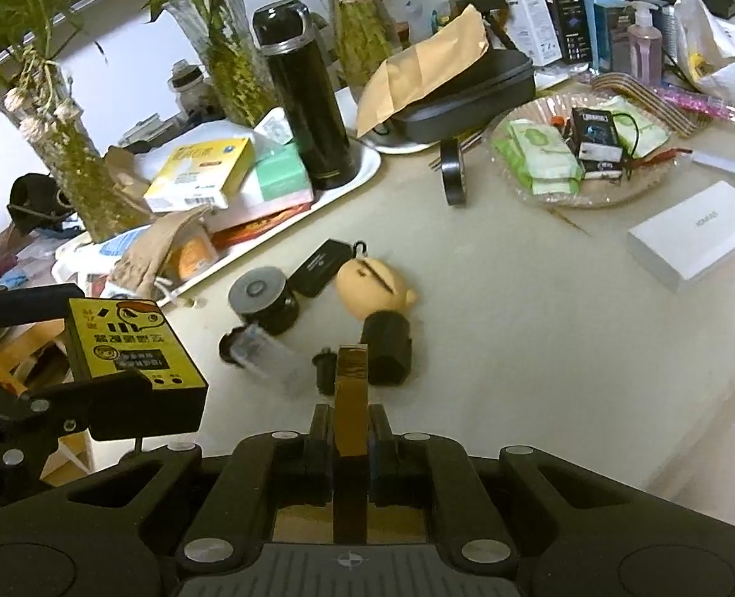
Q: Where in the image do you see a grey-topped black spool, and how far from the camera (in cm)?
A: (264,300), 41.5 cm
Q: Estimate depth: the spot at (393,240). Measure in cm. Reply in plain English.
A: It's 49.0 cm away.
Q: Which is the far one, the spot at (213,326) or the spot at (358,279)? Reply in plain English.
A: I think the spot at (213,326).
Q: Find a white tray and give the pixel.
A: (355,174)
